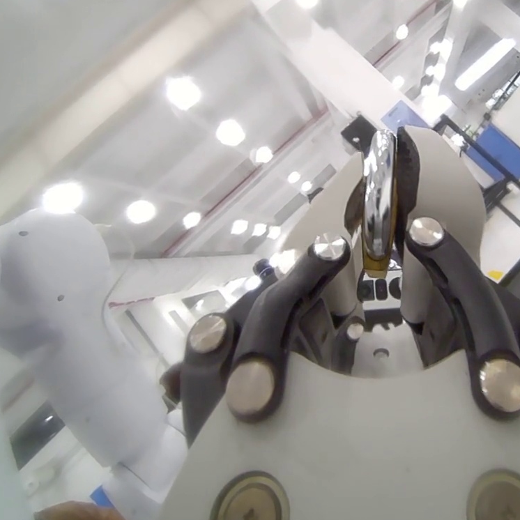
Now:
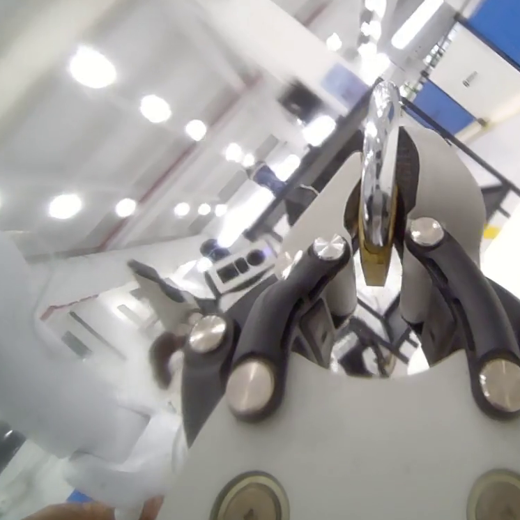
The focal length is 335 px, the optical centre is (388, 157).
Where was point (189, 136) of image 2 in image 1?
[256, 159]
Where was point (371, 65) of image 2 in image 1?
[433, 105]
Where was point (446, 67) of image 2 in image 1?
[511, 112]
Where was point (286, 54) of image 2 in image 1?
[353, 89]
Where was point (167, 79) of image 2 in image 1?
[245, 106]
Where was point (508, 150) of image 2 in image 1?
out of view
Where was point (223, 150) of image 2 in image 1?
[284, 175]
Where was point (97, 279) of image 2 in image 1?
[155, 283]
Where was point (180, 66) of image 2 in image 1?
[257, 95]
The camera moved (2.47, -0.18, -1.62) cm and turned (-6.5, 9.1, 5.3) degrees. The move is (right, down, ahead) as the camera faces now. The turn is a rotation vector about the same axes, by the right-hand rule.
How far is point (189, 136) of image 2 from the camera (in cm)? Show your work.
Same point in image 1: (256, 159)
Lens distortion: small
Corrected for the turn = (256, 159) rotated by (6.5, -9.1, -5.3) degrees = (188, 135)
Parallax in x = 188 − 189 = -1 px, too small to triangulate
Depth by eye ≈ 431.7 cm
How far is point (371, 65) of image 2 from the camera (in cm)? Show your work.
Same point in image 1: (433, 105)
Lens distortion: small
Corrected for the turn = (433, 105) rotated by (6.5, -9.1, -5.3) degrees = (373, 64)
Parallax in x = 373 − 371 = 2 px, too small to triangulate
Depth by eye ≈ 577.8 cm
